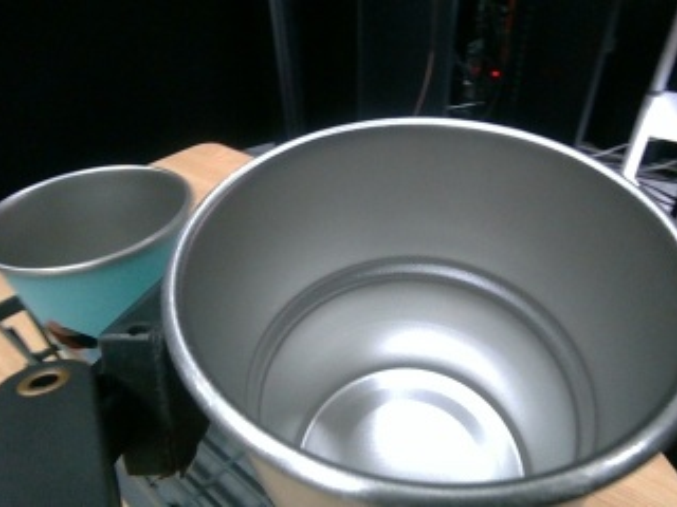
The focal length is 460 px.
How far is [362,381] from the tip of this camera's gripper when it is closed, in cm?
3.8

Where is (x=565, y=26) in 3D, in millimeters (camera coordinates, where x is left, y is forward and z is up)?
(-757, 1479, 758)

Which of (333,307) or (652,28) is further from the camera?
(652,28)

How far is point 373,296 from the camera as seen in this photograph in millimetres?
125

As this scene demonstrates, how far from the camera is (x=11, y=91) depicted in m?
1.07

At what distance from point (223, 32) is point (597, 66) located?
1.12 metres

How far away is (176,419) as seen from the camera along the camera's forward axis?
7.4 cm

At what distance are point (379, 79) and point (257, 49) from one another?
42.3cm

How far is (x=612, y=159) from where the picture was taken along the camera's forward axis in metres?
1.75

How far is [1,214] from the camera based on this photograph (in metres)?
0.21

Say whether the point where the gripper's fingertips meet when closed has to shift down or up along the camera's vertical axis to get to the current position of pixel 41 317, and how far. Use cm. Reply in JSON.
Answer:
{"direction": "down", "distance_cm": 2.0}

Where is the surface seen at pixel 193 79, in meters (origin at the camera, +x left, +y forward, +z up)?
(0.428, 1.386, 0.518)

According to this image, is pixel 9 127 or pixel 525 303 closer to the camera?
pixel 525 303

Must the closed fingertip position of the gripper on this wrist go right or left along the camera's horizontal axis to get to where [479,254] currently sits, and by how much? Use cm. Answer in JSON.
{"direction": "right", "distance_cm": 2.0}

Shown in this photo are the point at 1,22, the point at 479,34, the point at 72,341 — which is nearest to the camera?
the point at 72,341

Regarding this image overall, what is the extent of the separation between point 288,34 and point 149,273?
1.45 m

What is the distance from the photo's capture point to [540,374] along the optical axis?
0.345 ft

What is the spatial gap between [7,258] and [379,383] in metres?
0.17

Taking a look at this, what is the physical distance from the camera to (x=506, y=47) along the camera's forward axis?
6.006 ft

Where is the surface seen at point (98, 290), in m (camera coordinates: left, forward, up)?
(0.092, 0.182, -0.014)

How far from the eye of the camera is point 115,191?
0.781ft

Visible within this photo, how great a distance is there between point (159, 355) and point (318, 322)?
0.179 feet

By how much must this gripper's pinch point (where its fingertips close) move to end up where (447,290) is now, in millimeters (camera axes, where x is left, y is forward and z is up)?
(-14, 11, -4)

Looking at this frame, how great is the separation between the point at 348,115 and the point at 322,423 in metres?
1.49

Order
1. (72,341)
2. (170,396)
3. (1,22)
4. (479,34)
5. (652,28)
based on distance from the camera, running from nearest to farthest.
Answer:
(170,396), (72,341), (1,22), (652,28), (479,34)

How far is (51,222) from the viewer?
226 mm
